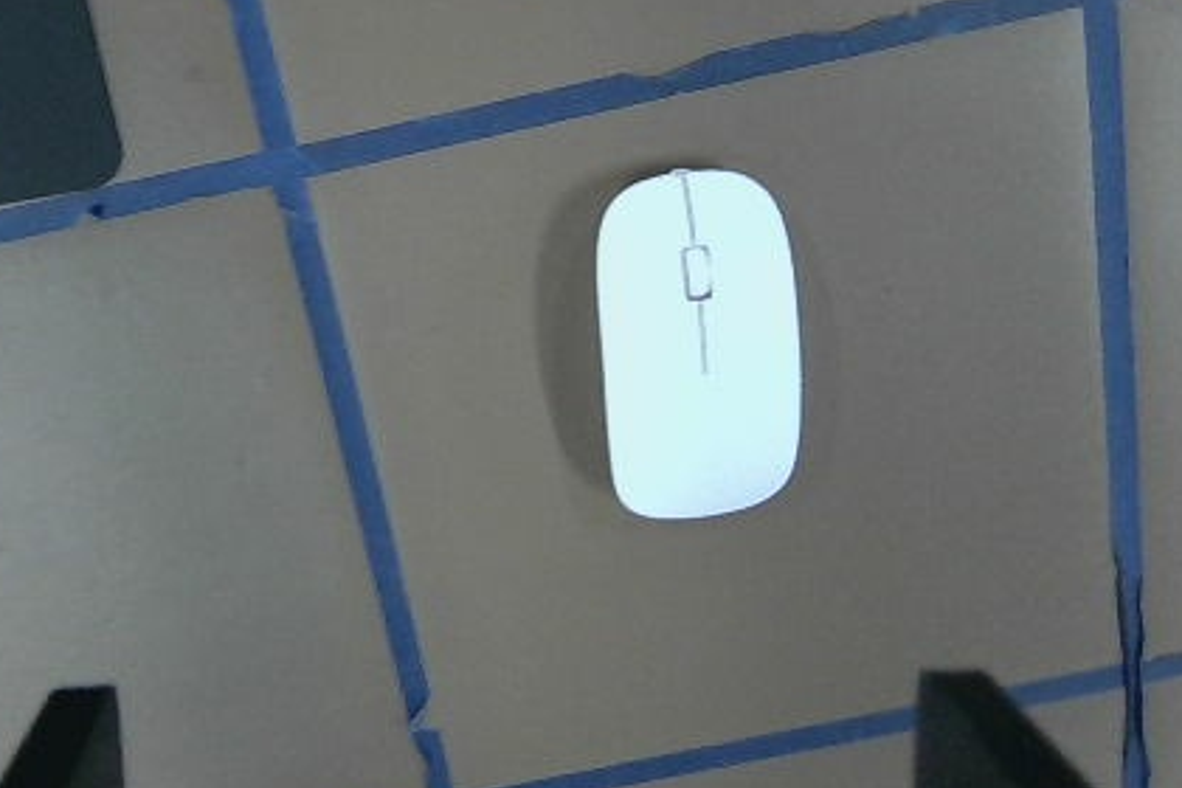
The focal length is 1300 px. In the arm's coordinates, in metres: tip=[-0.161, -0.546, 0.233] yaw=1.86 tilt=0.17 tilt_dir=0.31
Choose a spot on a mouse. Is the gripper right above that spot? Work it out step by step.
Mouse: pixel (693, 243)
Going straight down, the gripper lands at: (452, 224)
Offset right in the picture ~ 0.071 m
Offset up in the picture ~ -0.004 m
Picture right, in the arm's axes = (cos(yaw), sin(yaw)) = (cos(1.86), sin(1.86)) = (-0.285, 0.958)
Picture up, in the arm's axes = (-sin(yaw), cos(yaw)) = (-0.958, -0.285)
Move = offset right * picture right + offset up * picture up = 0.071 * (-0.285, 0.958) + (-0.004) * (-0.958, -0.285) = (-0.016, 0.069) m
Target = tip + move = (-0.161, -0.546) + (-0.016, 0.069) = (-0.177, -0.477) m
Length of the move = sqrt((-0.016)**2 + 0.069**2) = 0.071 m
Lined up (within 0.02 m)? 0.071 >= 0.02, so no
